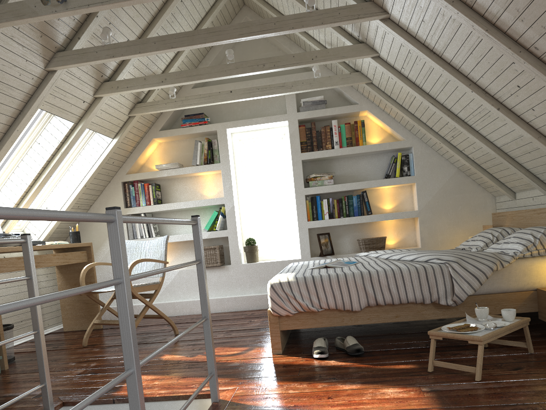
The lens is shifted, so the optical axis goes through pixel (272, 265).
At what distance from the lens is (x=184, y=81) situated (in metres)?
3.42

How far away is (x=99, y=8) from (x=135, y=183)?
2556mm

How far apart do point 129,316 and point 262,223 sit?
3.72 meters

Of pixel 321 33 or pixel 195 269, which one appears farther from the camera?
pixel 195 269

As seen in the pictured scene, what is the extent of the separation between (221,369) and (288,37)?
328 centimetres

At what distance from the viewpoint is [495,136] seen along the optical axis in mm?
3104

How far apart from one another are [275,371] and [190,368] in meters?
0.54

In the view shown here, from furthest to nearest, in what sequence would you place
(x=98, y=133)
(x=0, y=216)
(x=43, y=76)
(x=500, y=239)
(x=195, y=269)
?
(x=195, y=269) → (x=98, y=133) → (x=500, y=239) → (x=43, y=76) → (x=0, y=216)

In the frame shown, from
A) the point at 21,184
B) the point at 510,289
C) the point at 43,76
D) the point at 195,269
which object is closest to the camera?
the point at 510,289

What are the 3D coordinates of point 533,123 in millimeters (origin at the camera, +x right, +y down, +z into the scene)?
(1442, -791, 2597)

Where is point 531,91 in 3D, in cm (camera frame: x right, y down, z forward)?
(128, -87, 233)

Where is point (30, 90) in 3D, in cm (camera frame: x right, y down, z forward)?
(-153, -111, 296)

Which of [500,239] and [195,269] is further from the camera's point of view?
[195,269]

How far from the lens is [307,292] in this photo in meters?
2.69

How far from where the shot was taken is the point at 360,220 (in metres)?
4.45

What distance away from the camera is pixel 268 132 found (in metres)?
4.70

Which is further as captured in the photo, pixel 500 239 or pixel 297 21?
pixel 500 239

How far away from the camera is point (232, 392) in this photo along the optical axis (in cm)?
217

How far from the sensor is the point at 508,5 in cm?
190

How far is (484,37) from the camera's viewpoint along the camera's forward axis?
213 cm

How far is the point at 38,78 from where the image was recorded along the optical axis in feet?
9.64

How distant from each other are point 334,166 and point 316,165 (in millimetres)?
169

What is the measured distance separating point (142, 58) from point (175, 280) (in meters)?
2.06
